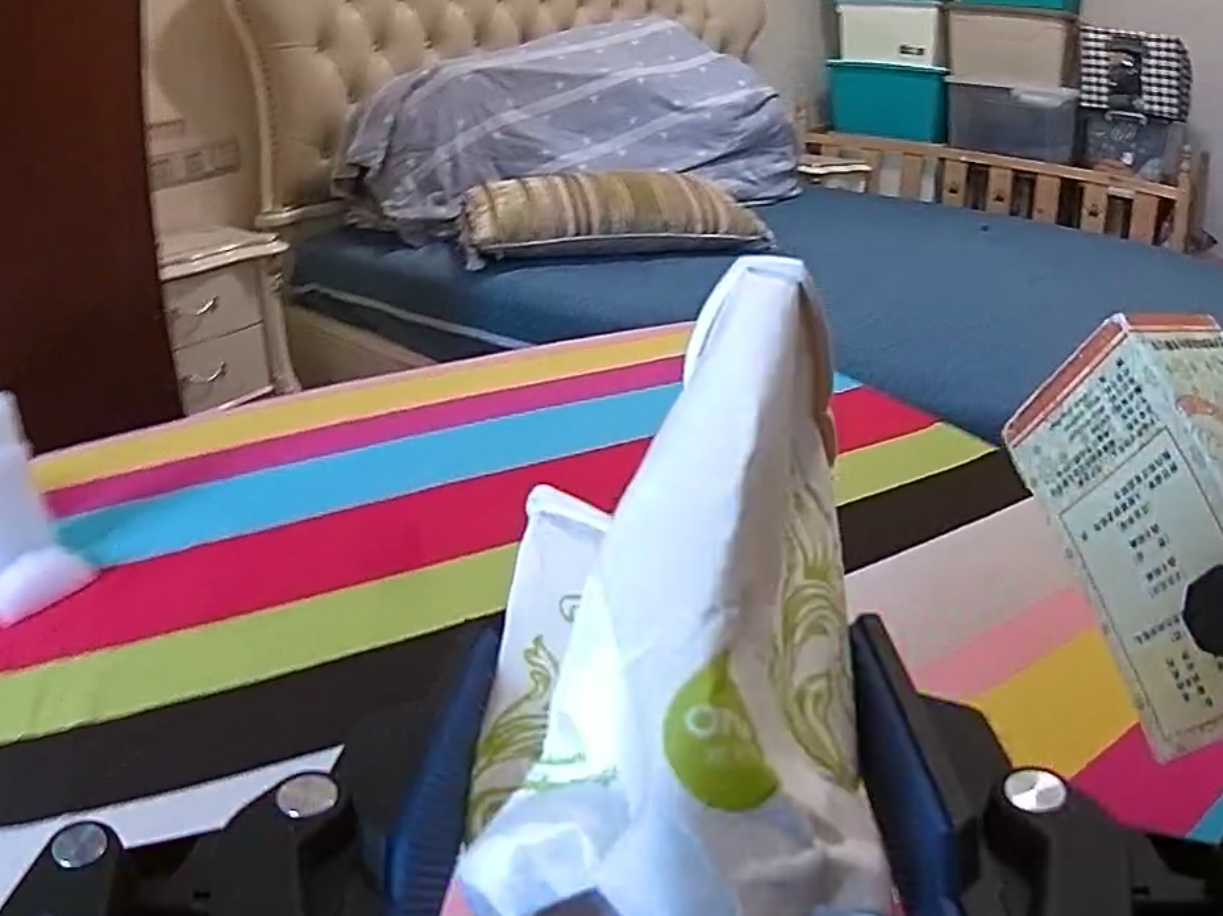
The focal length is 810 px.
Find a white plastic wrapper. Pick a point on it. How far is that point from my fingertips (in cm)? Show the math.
Where the fingertips would meet: at (672, 650), depth ≈ 13.1 cm
White plastic wrapper: at (672, 824), depth ≈ 6.9 cm
Ahead = object depth − fingertip depth = 6.9 − 13.1 = -6.2 cm
Right of the fingertips ≈ 0.0 cm
Down from the fingertips ≈ 0.1 cm
Distance = √(ahead² + right² + down²) = √((-6.2)² + 0.0² + 0.1²) = 6.2 cm
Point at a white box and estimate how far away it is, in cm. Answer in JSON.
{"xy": [898, 33], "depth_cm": 301.2}
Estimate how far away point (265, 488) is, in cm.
37.0
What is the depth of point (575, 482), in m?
0.388
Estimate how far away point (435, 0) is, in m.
1.848
